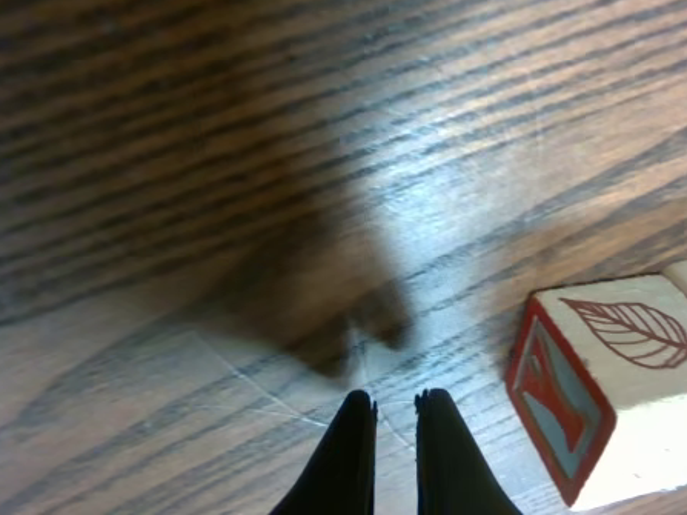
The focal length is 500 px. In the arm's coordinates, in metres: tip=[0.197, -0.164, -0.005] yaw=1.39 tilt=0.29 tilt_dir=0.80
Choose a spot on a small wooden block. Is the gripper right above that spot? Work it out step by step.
Small wooden block: at (640, 391)
Where the gripper would land: (376, 381)
Gap right in the picture ≈ 0.036 m
Gap up in the picture ≈ 0.019 m
Picture right, in the arm's axes = (cos(yaw), sin(yaw)) = (cos(1.39), sin(1.39)) = (0.180, 0.984)
Picture up, in the arm's axes = (-sin(yaw), cos(yaw)) = (-0.984, 0.180)
Move = gap right * picture right + gap up * picture up = 0.036 * (0.180, 0.984) + 0.019 * (-0.984, 0.180) = (-0.012, 0.039) m
Goal = tip + move = (0.197, -0.164) + (-0.012, 0.039) = (0.185, -0.125) m
Distance to move = sqrt((-0.012)^2 + 0.039^2) = 0.041 m
Lined up (within 0.02 m)? 0.041 >= 0.02, so no
